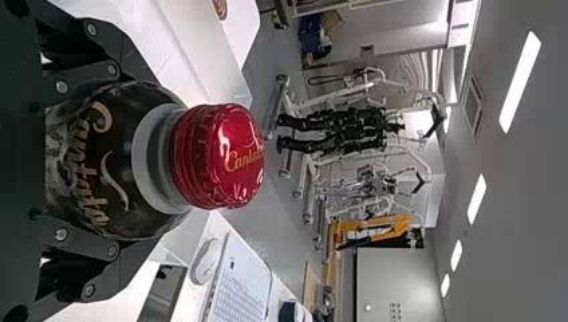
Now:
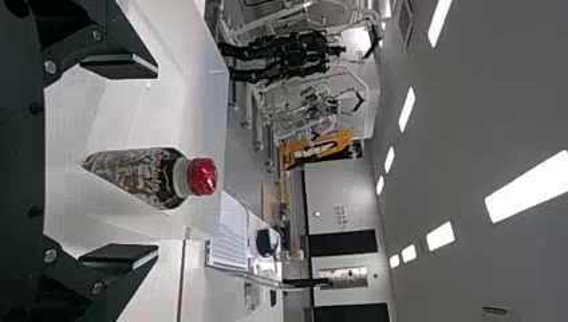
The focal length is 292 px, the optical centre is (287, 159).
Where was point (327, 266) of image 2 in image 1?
out of view
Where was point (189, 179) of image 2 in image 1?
moved
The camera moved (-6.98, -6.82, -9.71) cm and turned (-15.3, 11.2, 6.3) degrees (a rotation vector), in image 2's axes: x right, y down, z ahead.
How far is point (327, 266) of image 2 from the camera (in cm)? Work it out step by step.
Match in image 1: out of view, so can't triangulate
Depth by eye ≈ 706.9 cm
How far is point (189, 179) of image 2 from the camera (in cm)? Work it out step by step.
Match in image 1: it moved, so can't triangulate
Depth by eye ≈ 25.8 cm
